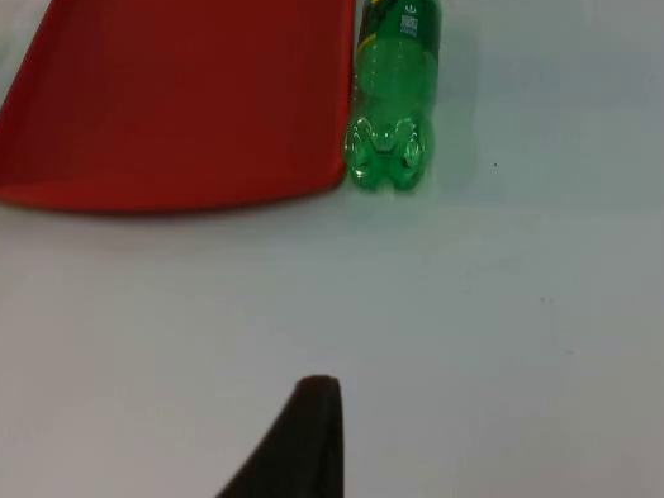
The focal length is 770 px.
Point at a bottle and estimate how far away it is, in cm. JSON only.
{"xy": [390, 137], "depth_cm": 48.1}
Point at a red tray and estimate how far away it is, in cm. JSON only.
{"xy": [181, 83], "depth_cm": 59.9}
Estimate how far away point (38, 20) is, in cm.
66.3
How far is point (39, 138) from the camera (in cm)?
56.6
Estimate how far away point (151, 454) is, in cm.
40.8
